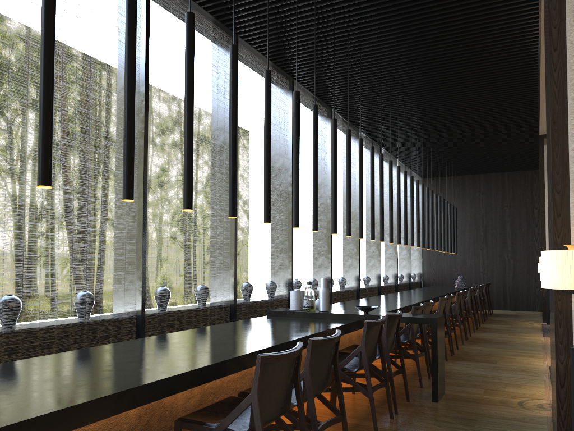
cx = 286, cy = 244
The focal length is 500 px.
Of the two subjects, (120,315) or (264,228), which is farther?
(264,228)

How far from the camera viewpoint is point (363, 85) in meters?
7.40

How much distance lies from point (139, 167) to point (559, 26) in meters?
3.37

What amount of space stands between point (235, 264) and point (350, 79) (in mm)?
3402

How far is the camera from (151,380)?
2303 mm

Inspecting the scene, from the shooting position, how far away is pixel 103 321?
160 inches

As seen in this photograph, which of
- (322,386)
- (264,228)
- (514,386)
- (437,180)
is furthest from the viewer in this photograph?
(437,180)

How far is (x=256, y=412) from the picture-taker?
227 centimetres

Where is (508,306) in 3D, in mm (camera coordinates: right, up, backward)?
(6255, -1725, -14000)

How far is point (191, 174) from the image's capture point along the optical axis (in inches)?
123

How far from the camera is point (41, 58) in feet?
7.27

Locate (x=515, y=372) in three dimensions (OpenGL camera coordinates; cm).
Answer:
(266, -149, -577)

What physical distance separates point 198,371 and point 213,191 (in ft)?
11.8

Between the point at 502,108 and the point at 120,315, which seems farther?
the point at 502,108

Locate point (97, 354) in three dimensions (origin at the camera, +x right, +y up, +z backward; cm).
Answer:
(-113, -65, -295)

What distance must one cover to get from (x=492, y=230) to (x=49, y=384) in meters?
14.0

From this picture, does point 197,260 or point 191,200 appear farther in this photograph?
point 197,260

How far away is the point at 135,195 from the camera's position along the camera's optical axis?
4407mm

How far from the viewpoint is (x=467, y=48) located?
20.2ft

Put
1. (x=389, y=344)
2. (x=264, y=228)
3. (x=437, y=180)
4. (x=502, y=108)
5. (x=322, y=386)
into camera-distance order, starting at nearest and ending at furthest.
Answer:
1. (x=322, y=386)
2. (x=389, y=344)
3. (x=264, y=228)
4. (x=502, y=108)
5. (x=437, y=180)

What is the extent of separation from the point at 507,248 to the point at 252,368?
40.2 ft

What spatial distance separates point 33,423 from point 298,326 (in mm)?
2839

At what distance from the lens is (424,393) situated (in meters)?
4.84
